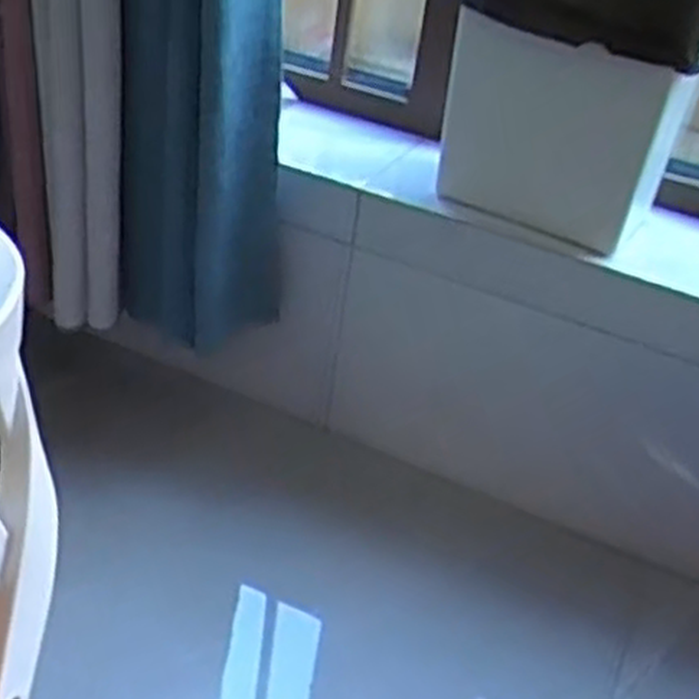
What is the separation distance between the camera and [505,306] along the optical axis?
1.204m

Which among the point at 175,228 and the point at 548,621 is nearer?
the point at 175,228

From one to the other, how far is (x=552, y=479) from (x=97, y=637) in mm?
1111

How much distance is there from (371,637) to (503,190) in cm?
90.9

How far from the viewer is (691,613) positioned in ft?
3.790

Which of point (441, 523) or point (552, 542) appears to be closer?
point (552, 542)

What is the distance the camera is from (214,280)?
3.608 ft

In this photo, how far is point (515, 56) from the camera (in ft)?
3.464

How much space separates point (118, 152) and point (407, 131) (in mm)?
397

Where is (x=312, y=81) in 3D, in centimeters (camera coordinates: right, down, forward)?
(-5.3, -37.7, 138.7)

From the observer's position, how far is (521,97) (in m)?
1.085

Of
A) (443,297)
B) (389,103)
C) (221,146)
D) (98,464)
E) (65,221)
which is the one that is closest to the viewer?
(221,146)

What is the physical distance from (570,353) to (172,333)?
0.485 meters

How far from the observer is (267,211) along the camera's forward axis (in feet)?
3.744

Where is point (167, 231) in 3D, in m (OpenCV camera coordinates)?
(-0.199, -0.130, 1.080)

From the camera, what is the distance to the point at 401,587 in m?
1.615

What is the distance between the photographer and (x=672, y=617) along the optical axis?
118.1 centimetres

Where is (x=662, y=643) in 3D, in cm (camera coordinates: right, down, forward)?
(37.8, 35.5, 121.1)

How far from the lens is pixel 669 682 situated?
1228 mm

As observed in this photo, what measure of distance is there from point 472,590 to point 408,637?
0.218 metres

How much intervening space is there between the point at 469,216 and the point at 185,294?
334 millimetres

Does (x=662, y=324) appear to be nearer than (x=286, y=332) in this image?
Yes

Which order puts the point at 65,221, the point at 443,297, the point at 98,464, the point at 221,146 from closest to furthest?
the point at 221,146
the point at 65,221
the point at 443,297
the point at 98,464
